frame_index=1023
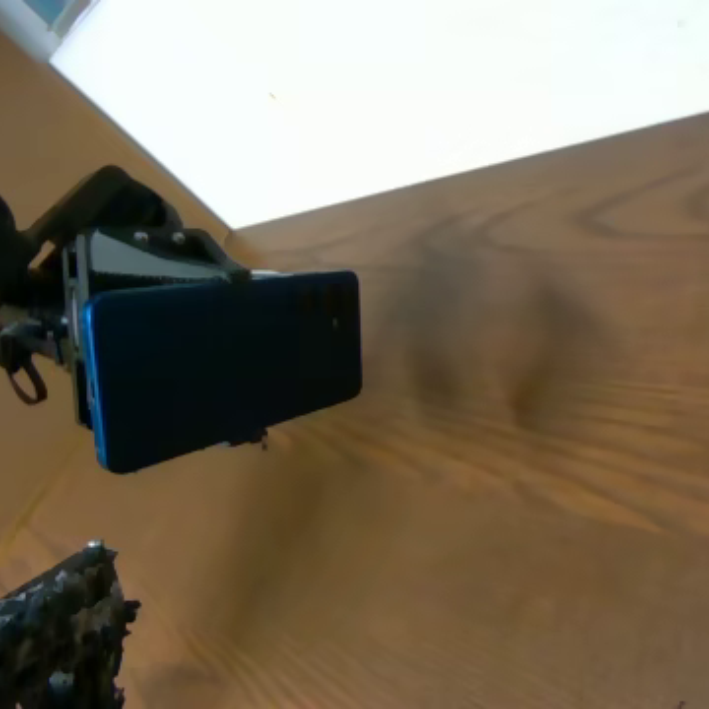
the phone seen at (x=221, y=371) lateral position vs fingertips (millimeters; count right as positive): -92
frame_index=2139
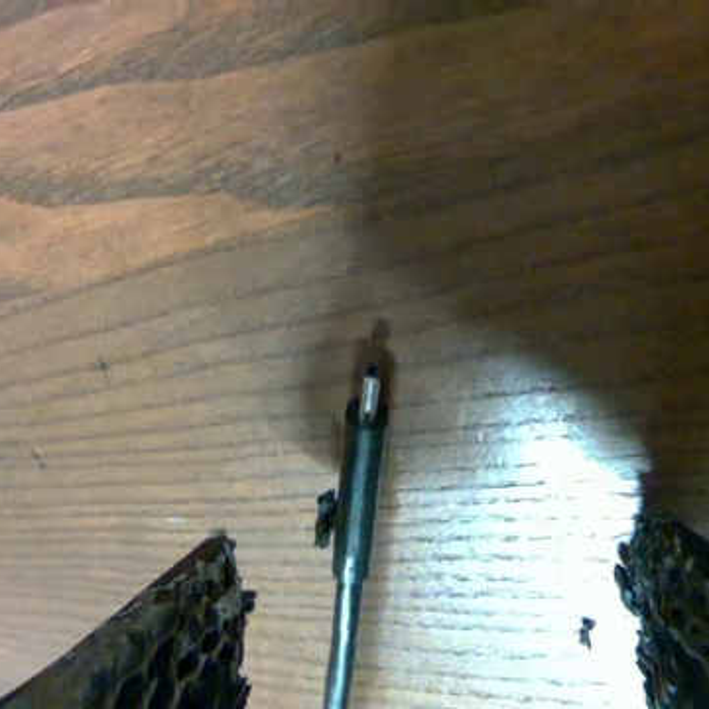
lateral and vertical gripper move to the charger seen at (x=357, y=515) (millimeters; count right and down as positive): -10, -1
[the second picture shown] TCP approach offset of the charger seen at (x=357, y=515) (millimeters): 15
